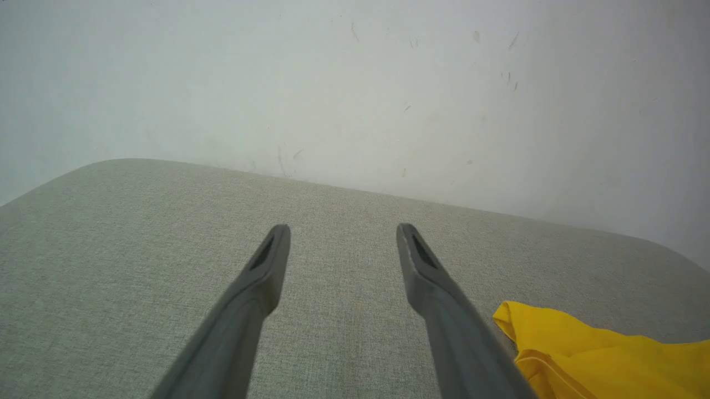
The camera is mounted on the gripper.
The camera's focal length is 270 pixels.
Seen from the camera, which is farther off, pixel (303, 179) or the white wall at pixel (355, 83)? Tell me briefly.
Farther: pixel (303, 179)

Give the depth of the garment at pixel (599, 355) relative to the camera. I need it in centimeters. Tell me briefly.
I'd say 19.7 cm.

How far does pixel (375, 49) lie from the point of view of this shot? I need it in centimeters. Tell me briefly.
47.4 cm from the camera.

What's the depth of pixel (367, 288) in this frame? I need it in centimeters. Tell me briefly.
It's roughly 25.6 cm from the lens.

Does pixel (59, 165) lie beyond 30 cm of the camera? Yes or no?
yes

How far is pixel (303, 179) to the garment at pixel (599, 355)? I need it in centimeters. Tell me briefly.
Around 53.2 cm, point to point.

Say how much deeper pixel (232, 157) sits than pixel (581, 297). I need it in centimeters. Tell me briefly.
I'd say 31.0 cm.

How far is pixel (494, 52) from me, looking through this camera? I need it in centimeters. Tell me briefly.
About 46.4 cm.

